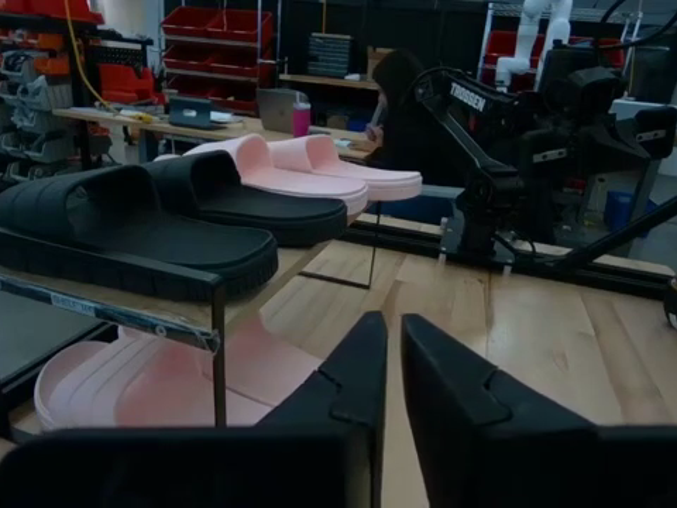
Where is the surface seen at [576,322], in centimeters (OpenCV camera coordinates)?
(32.9, 9.5, 61.8)

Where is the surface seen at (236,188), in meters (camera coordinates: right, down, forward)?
(-0.097, -0.063, 0.440)

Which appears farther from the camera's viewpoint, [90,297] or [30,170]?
[30,170]

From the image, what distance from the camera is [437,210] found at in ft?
5.748

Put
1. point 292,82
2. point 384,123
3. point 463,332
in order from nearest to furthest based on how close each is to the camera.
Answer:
point 463,332
point 384,123
point 292,82

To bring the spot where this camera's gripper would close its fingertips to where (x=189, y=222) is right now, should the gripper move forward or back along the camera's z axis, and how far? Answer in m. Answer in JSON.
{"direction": "forward", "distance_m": 0.230}

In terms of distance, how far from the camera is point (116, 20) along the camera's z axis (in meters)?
3.853

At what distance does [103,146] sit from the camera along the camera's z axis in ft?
10.975

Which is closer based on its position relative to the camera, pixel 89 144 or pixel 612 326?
pixel 612 326

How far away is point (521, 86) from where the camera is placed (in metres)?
2.124

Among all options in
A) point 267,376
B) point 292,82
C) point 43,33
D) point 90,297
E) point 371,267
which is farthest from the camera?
point 292,82

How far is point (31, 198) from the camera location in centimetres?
29.4

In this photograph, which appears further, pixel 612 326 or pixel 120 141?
pixel 120 141

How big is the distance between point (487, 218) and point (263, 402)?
500 millimetres

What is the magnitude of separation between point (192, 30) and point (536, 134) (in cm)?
512.4

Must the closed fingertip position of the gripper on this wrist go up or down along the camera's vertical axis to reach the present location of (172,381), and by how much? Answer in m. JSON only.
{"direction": "down", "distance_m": 0.093}

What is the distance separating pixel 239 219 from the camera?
37.4cm

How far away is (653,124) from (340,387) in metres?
0.638

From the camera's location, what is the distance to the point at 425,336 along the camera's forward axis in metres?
0.090

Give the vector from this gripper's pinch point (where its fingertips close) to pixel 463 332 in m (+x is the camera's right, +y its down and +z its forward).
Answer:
(0.145, 0.079, 0.463)

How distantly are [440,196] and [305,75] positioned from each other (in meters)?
3.350

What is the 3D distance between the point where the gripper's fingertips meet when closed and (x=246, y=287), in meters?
0.190

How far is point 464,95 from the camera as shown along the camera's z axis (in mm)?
751

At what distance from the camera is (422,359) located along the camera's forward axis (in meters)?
0.084

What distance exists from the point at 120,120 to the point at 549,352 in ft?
8.072

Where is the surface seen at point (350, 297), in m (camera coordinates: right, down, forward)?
(0.017, 0.060, 0.642)
